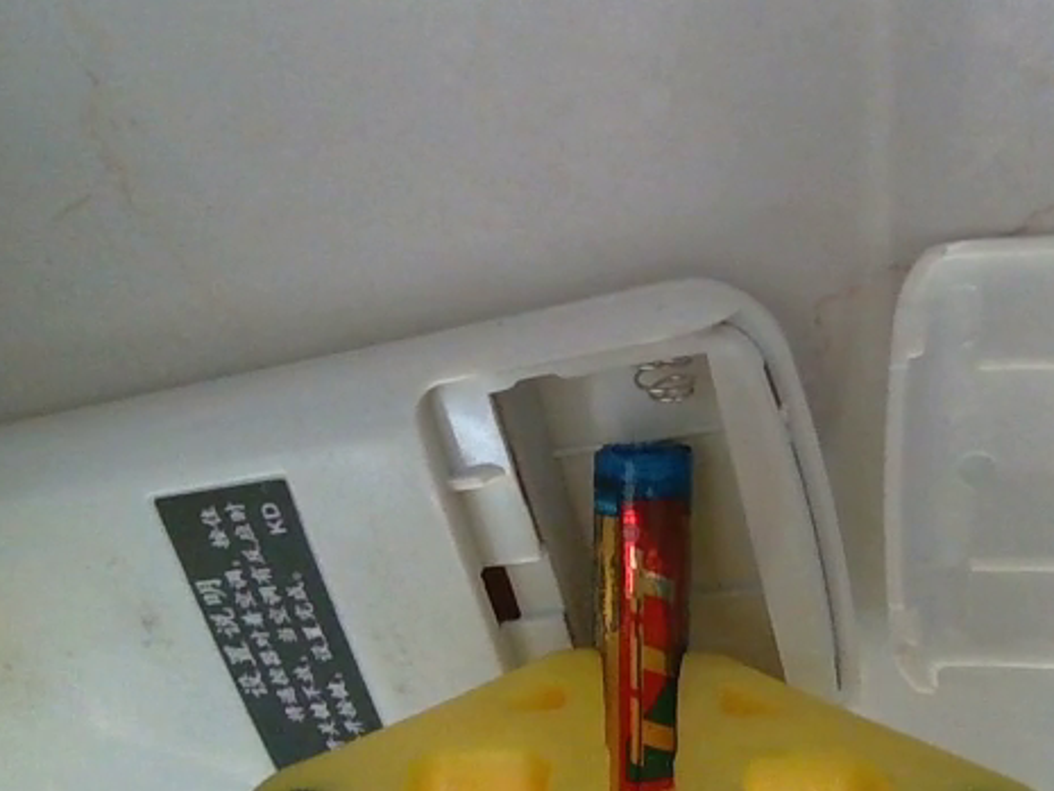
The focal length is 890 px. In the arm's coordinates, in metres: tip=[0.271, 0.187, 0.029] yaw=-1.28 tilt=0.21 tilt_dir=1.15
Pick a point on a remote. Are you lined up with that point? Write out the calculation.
Remote: pixel (164, 492)
Where the gripper would land: (667, 617)
Error right in the picture ~ -0.053 m
Error up in the picture ~ 0.019 m
Picture right, in the arm's axes = (cos(yaw), sin(yaw)) = (cos(-1.28), sin(-1.28)) = (0.287, -0.958)
Picture up, in the arm's axes = (-sin(yaw), cos(yaw)) = (0.958, 0.287)
Move = error right * picture right + error up * picture up = -0.053 * (0.287, -0.958) + 0.019 * (0.958, 0.287) = (0.003, 0.056) m
Goal = tip + move = (0.271, 0.187) + (0.003, 0.056) = (0.274, 0.243) m
Length of the move = sqrt(0.003**2 + 0.056**2) = 0.056 m
Lined up (within 0.02 m)? 0.056 >= 0.02, so no
